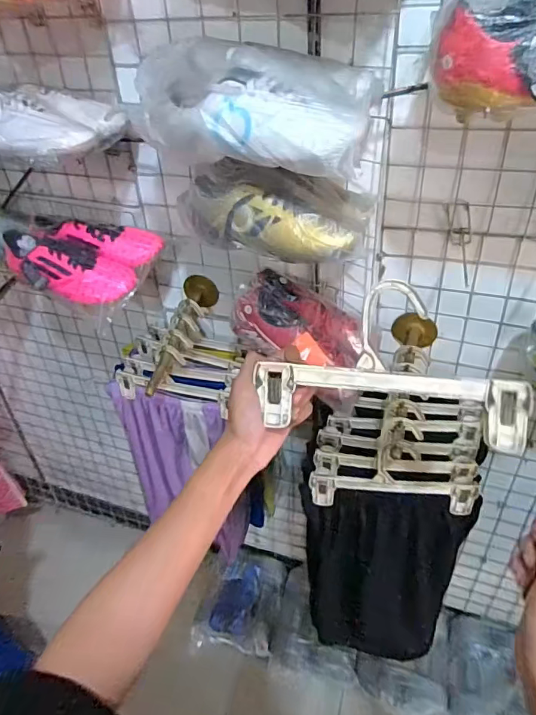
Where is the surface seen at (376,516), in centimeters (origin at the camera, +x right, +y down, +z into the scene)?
(17.3, 24.3, 79.7)

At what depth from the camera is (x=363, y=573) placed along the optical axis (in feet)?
2.847

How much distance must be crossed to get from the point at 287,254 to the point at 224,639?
1176 millimetres

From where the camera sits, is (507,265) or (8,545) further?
(8,545)

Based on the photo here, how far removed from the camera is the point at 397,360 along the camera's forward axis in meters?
0.771

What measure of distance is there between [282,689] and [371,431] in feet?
2.845

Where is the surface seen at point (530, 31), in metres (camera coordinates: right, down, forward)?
(0.224, -0.278, 0.361)

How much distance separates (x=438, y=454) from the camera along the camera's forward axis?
30.42 inches

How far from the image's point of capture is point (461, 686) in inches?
49.52

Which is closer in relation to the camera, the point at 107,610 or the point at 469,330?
the point at 107,610

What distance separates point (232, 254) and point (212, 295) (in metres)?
0.109

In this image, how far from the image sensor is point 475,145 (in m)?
0.597

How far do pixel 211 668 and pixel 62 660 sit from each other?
1.146 meters

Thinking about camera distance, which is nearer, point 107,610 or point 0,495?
point 107,610

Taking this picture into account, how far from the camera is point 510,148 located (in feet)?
1.926

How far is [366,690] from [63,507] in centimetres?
110.7

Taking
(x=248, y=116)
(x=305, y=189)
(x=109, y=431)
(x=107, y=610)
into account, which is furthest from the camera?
(x=109, y=431)

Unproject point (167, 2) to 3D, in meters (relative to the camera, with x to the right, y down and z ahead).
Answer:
(-0.142, -0.504, 0.589)

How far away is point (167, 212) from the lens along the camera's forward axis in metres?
0.824

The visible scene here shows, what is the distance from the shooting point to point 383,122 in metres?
0.607

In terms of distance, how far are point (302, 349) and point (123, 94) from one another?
0.495 m

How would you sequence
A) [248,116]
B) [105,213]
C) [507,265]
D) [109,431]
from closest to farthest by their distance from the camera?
[248,116], [507,265], [105,213], [109,431]

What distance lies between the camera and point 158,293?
3.192 ft
